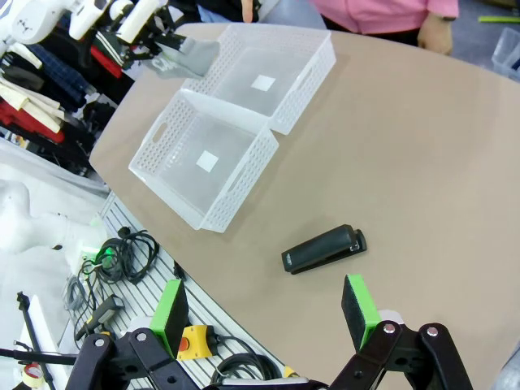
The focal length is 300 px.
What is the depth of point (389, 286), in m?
0.37
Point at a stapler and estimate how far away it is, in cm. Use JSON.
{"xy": [325, 248], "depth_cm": 38.2}
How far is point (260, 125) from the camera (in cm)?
50.8
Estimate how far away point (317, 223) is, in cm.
45.0
